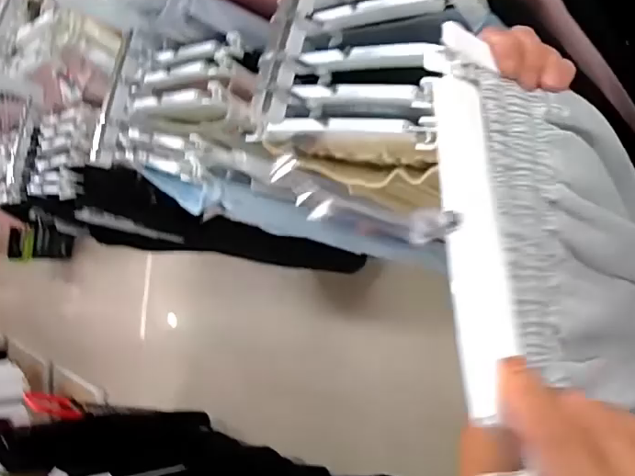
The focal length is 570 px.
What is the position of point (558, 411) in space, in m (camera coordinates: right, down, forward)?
(0.096, 0.071, 0.206)

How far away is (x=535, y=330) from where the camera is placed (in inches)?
11.16

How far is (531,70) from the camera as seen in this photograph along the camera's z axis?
340 millimetres

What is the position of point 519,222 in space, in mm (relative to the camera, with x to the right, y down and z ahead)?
(112, -10, 301)

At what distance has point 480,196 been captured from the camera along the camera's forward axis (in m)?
0.29

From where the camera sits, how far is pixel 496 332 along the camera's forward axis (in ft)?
0.83

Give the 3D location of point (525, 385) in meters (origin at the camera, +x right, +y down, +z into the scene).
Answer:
(0.087, 0.063, 0.224)

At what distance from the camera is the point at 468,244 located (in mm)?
269

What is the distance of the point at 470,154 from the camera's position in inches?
11.80

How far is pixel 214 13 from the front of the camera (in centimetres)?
77.5

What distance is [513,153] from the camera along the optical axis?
0.31 metres

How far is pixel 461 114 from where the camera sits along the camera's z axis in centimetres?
31.0
